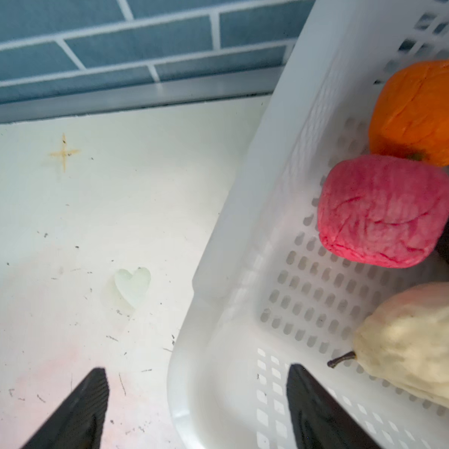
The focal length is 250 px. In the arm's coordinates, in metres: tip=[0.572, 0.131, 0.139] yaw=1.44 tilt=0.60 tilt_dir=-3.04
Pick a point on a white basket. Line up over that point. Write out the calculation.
White basket: at (283, 299)
Going straight down, the gripper lands at: (196, 363)
Offset right in the image ≈ 0.056 m
Offset up in the image ≈ 0.013 m
Image right, in the arm's axes = (cos(yaw), sin(yaw)) = (cos(1.44), sin(1.44)) = (0.130, 0.991)
Image up, in the arm's axes = (-sin(yaw), cos(yaw)) = (-0.991, 0.130)
Move = offset right * image right + offset up * image up = 0.056 * (0.130, 0.991) + 0.013 * (-0.991, 0.130) = (-0.006, 0.057) m
Target = tip + move = (0.572, 0.131) + (-0.006, 0.057) = (0.566, 0.188) m
Length of the move = sqrt((-0.006)^2 + 0.057^2) = 0.057 m
Lined up already (within 0.02 m)? 0.057 >= 0.02, so no
